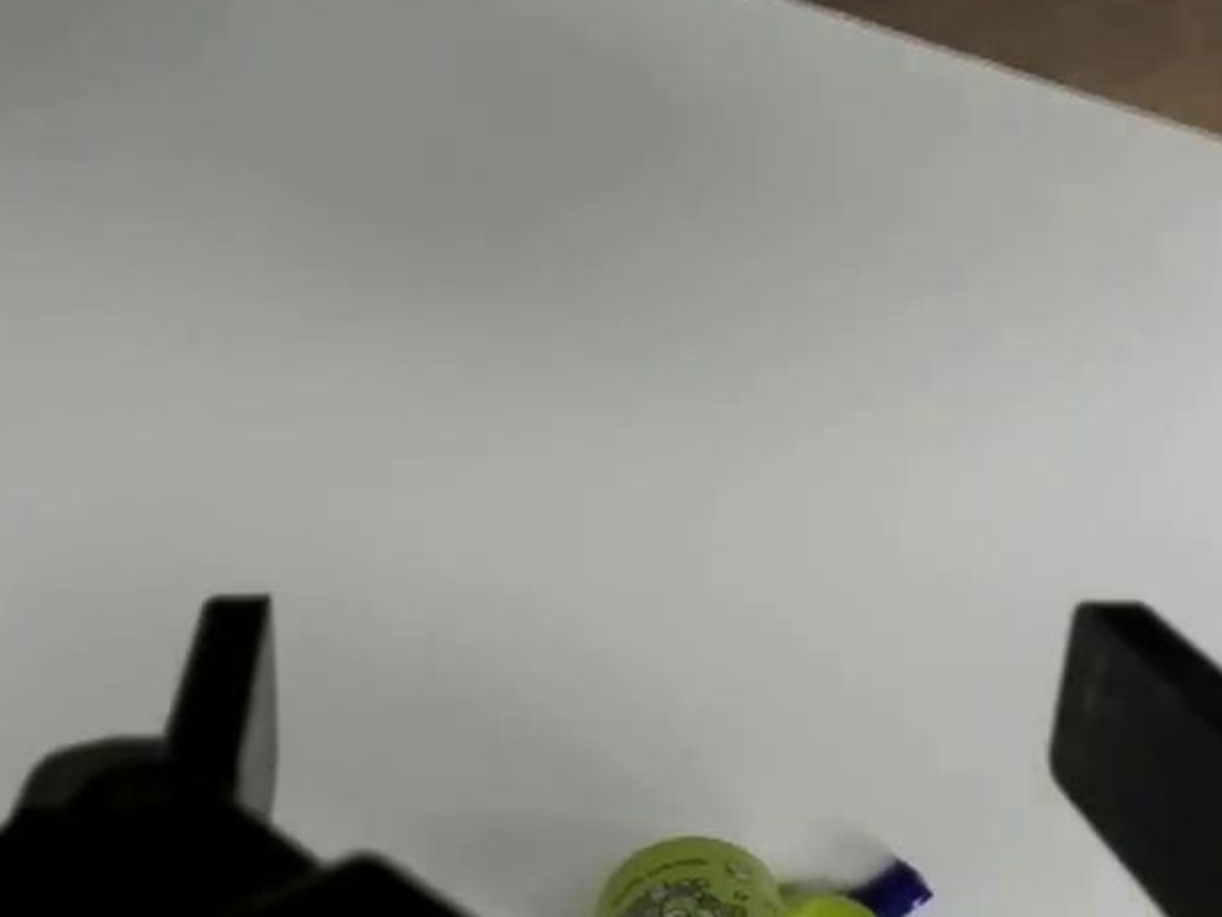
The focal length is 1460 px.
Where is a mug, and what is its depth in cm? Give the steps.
Position in the image: (699, 908)
Edges: (597, 908), (852, 900)
Span in pixels = sqrt((852 - 597)^2 + (908 - 900)^2) = 255 px
Actual span ≈ 11.2 cm
Distance from the camera = focal length * actual span / span in pixels = 1460 * 11.2 / 255 = 64.1 cm
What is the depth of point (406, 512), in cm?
60.5
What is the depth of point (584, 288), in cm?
56.8
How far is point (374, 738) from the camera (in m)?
0.644
